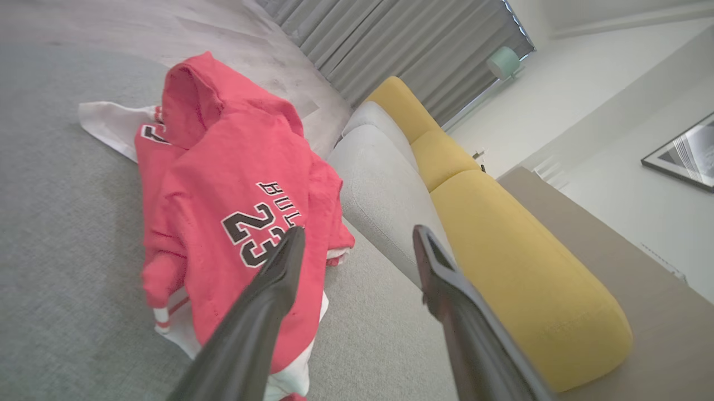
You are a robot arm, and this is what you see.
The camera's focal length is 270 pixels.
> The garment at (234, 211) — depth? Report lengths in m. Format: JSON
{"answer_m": 0.17}
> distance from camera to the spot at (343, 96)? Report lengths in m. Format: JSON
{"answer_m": 3.41}
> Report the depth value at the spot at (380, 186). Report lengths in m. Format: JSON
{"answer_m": 0.79}
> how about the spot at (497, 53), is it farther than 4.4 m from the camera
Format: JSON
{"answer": false}
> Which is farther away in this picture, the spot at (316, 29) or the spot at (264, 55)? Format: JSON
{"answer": "spot at (316, 29)"}
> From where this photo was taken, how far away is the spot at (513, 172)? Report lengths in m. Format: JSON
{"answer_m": 1.82}
